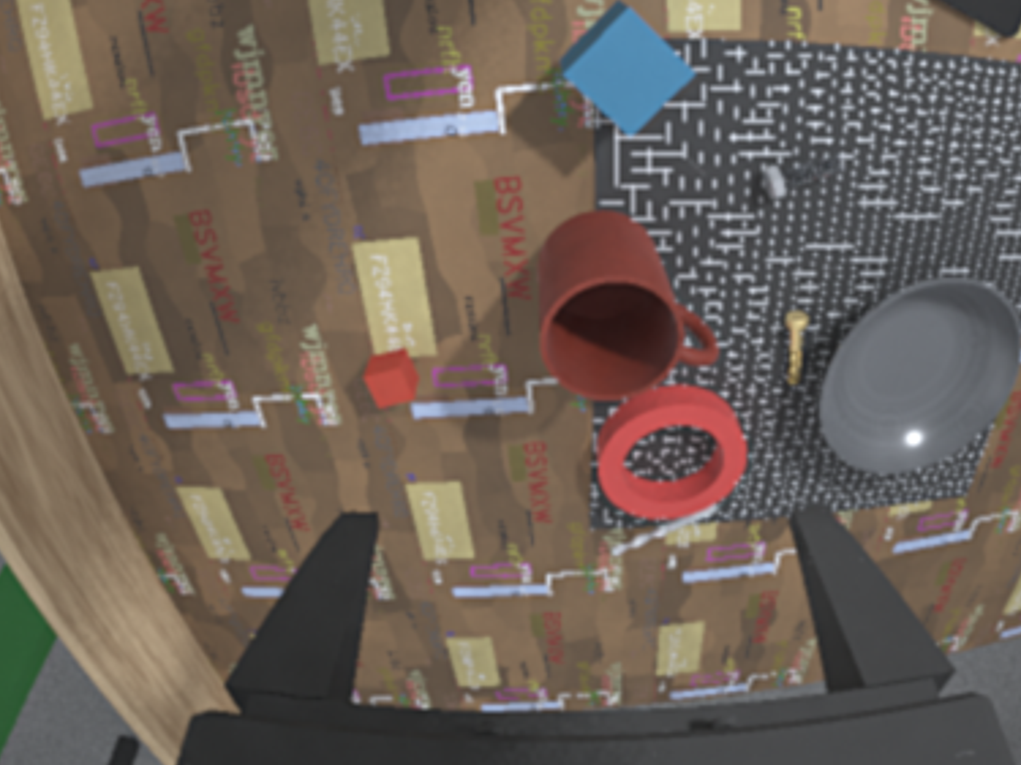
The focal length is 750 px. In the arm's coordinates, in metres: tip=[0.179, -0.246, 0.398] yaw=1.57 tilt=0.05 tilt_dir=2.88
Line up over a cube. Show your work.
Cube: at (624, 69)
Where the gripper would land: (547, 116)
Error right in the image ~ 0.039 m
Error up in the image ~ 0.037 m
Image right, in the arm's axes = (cos(yaw), sin(yaw)) = (cos(1.57), sin(1.57)) = (0.001, 1.000)
Image up, in the arm's axes = (-sin(yaw), cos(yaw)) = (-1.000, 0.001)
Move = error right * image right + error up * image up = 0.039 * (0.001, 1.000) + 0.037 * (-1.000, 0.001) = (-0.037, 0.039) m
Target = tip + move = (0.179, -0.246) + (-0.037, 0.039) = (0.142, -0.207) m
Length of the move = sqrt((-0.037)**2 + 0.039**2) = 0.054 m
Lined up before the move (within 0.02 m)? 0.054 >= 0.02, so no
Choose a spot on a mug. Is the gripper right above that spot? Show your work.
Mug: at (613, 317)
Where the gripper would land: (547, 116)
Error right in the image ~ 0.044 m
Error up in the image ~ -0.133 m
Image right, in the arm's axes = (cos(yaw), sin(yaw)) = (cos(1.57), sin(1.57)) = (0.001, 1.000)
Image up, in the arm's axes = (-sin(yaw), cos(yaw)) = (-1.000, 0.001)
Move = error right * image right + error up * image up = 0.044 * (0.001, 1.000) + (-0.133) * (-1.000, 0.001) = (0.133, 0.044) m
Target = tip + move = (0.179, -0.246) + (0.133, 0.044) = (0.312, -0.202) m
Length of the move = sqrt(0.133**2 + 0.044**2) = 0.140 m
Lined up (within 0.02 m)? 0.140 >= 0.02, so no
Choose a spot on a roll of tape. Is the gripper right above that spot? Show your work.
Roll of tape: at (679, 491)
Where the gripper would land: (547, 116)
Error right in the image ~ 0.102 m
Error up in the image ~ -0.283 m
Image right, in the arm's axes = (cos(yaw), sin(yaw)) = (cos(1.57), sin(1.57)) = (0.001, 1.000)
Image up, in the arm's axes = (-sin(yaw), cos(yaw)) = (-1.000, 0.001)
Move = error right * image right + error up * image up = 0.102 * (0.001, 1.000) + (-0.283) * (-1.000, 0.001) = (0.283, 0.102) m
Target = tip + move = (0.179, -0.246) + (0.283, 0.102) = (0.462, -0.144) m
Length of the move = sqrt(0.283**2 + 0.102**2) = 0.301 m
Lined up (within 0.02 m)? 0.301 >= 0.02, so no
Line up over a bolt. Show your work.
Bolt: at (799, 175)
Where the gripper would land: (547, 116)
Error right in the image ~ 0.154 m
Error up in the image ~ -0.031 m
Image right, in the arm's axes = (cos(yaw), sin(yaw)) = (cos(1.57), sin(1.57)) = (0.001, 1.000)
Image up, in the arm's axes = (-sin(yaw), cos(yaw)) = (-1.000, 0.001)
Move = error right * image right + error up * image up = 0.154 * (0.001, 1.000) + (-0.031) * (-1.000, 0.001) = (0.031, 0.154) m
Target = tip + move = (0.179, -0.246) + (0.031, 0.154) = (0.210, -0.092) m
Length of the move = sqrt(0.031**2 + 0.154**2) = 0.157 m
Lined up before the move (within 0.02 m)? 0.157 >= 0.02, so no
